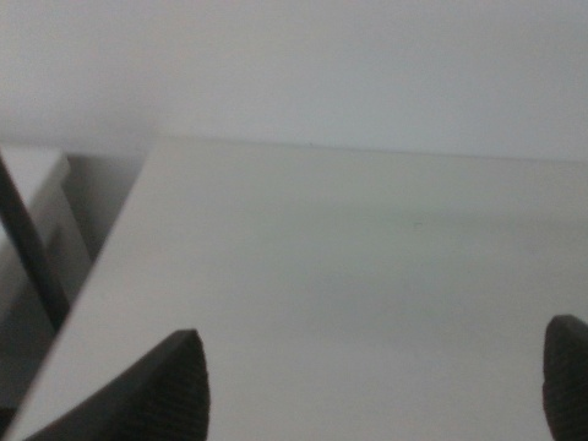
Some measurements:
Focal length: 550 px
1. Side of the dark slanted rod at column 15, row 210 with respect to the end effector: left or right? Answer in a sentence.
The answer is left.
